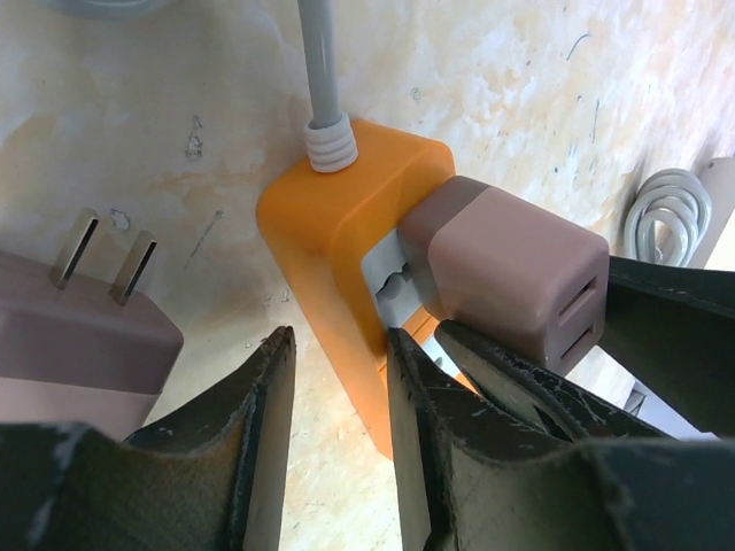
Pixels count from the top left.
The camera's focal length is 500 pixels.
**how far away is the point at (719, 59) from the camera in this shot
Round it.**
15 inches

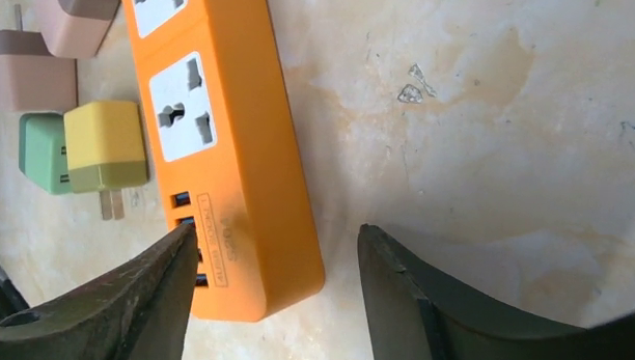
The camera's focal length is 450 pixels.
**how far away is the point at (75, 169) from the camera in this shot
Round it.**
9 inches

